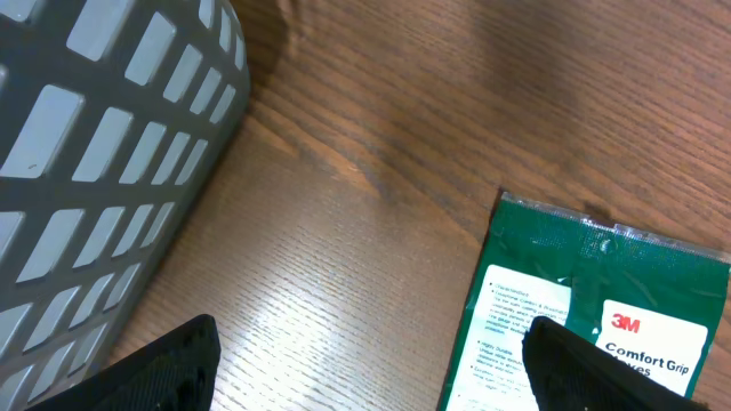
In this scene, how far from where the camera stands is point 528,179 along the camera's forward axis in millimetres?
231

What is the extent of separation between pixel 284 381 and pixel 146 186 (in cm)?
14.7

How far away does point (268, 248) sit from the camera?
237 mm

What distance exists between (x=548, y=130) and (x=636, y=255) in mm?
89

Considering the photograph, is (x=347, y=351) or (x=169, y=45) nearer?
(x=169, y=45)

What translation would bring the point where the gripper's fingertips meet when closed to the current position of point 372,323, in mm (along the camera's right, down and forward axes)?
(4, 40, 137)

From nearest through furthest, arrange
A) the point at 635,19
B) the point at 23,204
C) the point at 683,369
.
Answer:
the point at 23,204 → the point at 683,369 → the point at 635,19

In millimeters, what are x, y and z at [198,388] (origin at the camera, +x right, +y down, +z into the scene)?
(-41, 44, 88)

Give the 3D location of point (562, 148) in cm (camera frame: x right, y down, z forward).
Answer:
(12.1, -3.6, 23.0)

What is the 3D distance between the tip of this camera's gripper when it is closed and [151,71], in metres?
0.115

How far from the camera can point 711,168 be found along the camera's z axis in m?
0.226

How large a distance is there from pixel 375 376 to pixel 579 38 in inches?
9.79

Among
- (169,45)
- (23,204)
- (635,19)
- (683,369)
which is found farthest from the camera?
(635,19)

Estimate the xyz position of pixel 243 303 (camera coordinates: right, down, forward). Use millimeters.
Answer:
(-80, 62, 237)

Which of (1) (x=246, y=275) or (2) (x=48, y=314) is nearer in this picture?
(2) (x=48, y=314)

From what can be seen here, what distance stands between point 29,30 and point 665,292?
0.293m

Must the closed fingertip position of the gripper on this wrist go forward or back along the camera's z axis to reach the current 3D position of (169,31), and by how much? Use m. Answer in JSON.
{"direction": "forward", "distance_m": 0.034}

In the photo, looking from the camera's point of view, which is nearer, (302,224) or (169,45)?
(169,45)

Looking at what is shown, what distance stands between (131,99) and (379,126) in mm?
142

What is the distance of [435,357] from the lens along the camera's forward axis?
0.755 ft

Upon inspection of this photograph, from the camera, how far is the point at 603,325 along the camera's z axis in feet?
0.692

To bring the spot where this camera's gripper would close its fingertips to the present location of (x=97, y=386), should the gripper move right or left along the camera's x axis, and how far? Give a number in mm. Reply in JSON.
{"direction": "left", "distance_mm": 44}

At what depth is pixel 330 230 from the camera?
23.5 cm

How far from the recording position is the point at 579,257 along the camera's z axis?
217 mm

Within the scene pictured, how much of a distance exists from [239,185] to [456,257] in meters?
0.145

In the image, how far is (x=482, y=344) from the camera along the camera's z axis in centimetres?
21.9

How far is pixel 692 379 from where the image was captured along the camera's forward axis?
209mm
